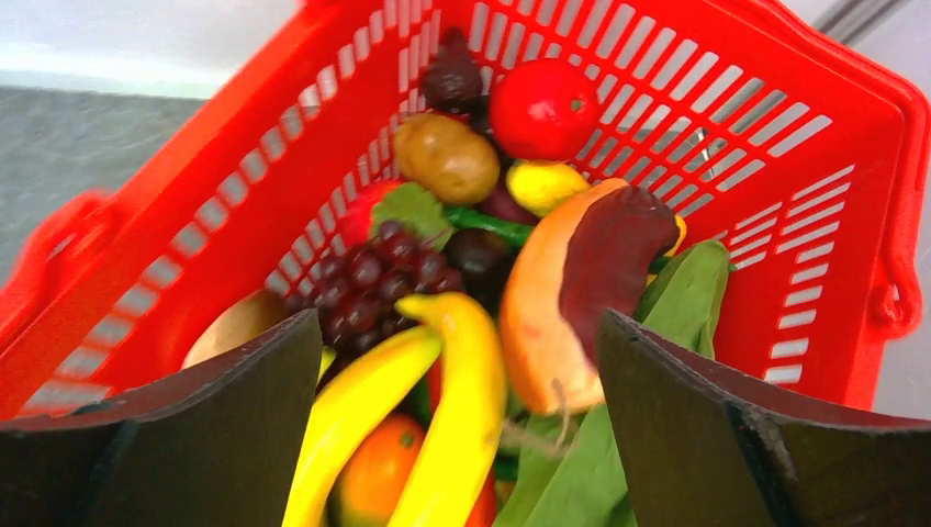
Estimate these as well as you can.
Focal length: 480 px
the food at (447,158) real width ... 2.2 inches
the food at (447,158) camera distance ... 13.8 inches
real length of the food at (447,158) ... 3.3 inches
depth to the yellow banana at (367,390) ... 9.7 inches
